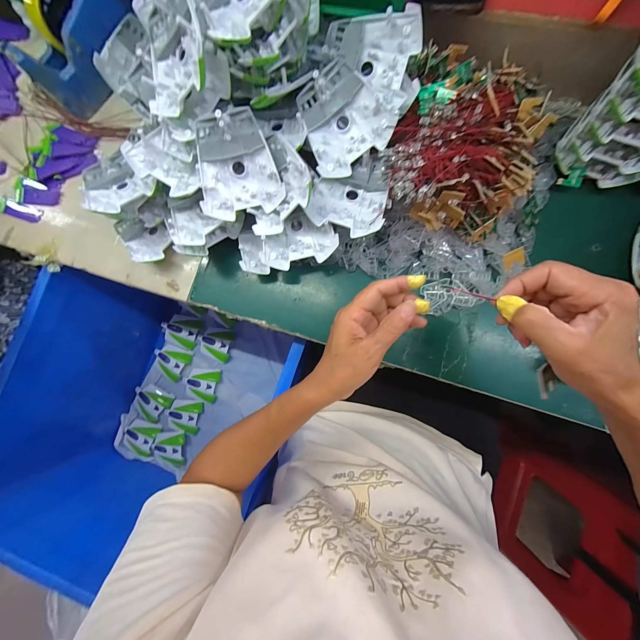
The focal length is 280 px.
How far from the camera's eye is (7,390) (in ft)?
1.601

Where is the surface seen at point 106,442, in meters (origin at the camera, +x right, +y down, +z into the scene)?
(-0.567, 0.325, 0.735)

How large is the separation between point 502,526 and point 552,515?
12.19 inches

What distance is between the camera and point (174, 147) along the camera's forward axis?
0.334 metres

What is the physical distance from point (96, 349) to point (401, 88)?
78.1cm

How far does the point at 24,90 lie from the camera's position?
1.565 ft

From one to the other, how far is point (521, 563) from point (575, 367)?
0.921m

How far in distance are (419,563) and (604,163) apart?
19.89 inches

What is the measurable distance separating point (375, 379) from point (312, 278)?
26.8 cm

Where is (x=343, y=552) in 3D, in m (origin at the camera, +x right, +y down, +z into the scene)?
(0.019, 0.186, 0.221)

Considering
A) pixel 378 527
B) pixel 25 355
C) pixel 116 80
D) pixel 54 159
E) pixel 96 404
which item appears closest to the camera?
pixel 378 527

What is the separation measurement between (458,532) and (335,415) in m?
0.234

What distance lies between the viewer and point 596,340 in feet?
0.593

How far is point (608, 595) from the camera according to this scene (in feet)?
1.810

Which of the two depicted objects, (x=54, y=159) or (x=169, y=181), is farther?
(x=54, y=159)

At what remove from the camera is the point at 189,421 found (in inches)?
30.15

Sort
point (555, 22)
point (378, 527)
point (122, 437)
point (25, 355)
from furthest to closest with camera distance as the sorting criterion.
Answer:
1. point (122, 437)
2. point (25, 355)
3. point (555, 22)
4. point (378, 527)

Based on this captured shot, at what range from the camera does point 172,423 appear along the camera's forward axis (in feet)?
2.513

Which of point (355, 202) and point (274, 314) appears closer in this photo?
point (355, 202)

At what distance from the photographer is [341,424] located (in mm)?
443

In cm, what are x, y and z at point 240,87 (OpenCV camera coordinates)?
(-10.0, -29.1, 34.6)

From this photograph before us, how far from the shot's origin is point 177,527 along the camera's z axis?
0.262 meters

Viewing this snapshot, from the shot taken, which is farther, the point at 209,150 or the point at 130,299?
the point at 130,299
